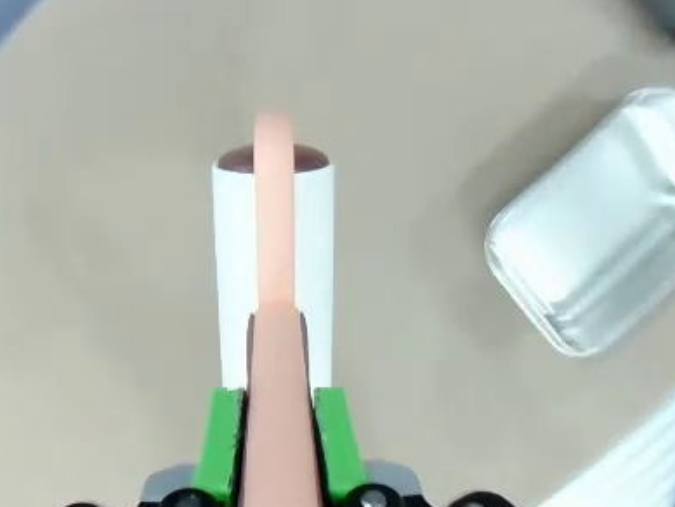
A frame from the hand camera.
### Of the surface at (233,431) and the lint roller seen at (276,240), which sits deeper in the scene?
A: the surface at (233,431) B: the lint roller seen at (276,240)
B: the lint roller seen at (276,240)

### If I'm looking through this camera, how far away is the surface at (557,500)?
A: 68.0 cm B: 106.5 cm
A: 68.0 cm

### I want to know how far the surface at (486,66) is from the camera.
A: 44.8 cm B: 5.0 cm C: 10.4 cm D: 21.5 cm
A: 44.8 cm

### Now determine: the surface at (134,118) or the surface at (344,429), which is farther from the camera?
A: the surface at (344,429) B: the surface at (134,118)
B: the surface at (134,118)

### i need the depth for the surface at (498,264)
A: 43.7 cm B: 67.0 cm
A: 43.7 cm

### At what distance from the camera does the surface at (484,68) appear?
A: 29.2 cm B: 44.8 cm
B: 44.8 cm

